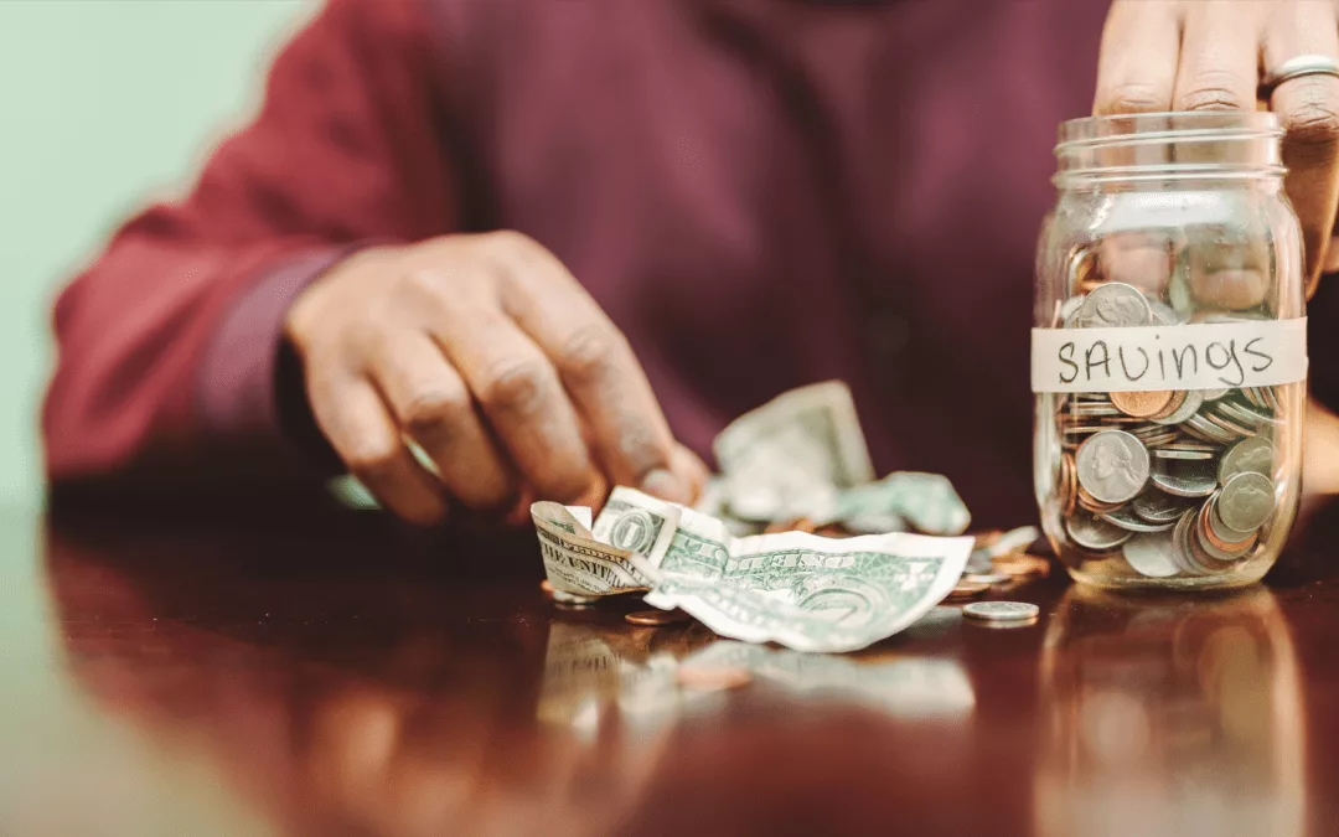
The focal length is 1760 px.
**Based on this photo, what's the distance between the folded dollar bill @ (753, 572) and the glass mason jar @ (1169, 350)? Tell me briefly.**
Looks like 0.135 metres.

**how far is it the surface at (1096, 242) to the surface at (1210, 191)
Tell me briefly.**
Just about 0.036 metres.

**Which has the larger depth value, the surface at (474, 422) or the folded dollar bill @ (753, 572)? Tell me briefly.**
The surface at (474, 422), I'd say.

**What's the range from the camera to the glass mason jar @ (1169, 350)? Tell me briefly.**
The glass mason jar @ (1169, 350) sits about 0.499 metres away.

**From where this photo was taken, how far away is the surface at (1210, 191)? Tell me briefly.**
I'd say 0.518 metres.

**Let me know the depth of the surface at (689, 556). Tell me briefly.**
Roughly 0.531 metres from the viewpoint.

